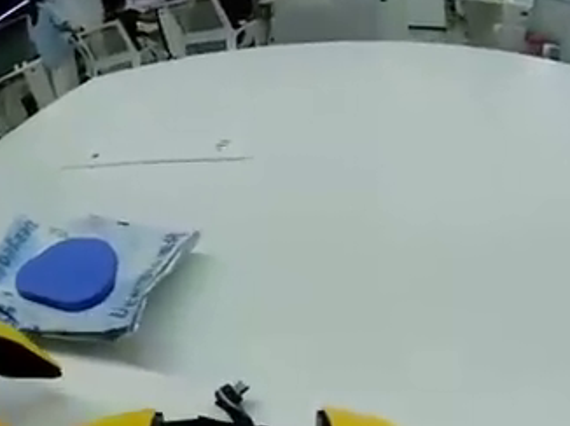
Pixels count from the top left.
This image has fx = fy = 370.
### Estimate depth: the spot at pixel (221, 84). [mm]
About 644 mm

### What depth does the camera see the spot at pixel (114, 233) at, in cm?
About 28.6 cm

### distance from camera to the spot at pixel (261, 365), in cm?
About 19.4 cm

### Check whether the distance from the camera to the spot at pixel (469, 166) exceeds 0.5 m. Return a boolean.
False

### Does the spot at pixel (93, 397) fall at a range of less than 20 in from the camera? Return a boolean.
True

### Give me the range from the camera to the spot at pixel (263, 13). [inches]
About 111.0 in

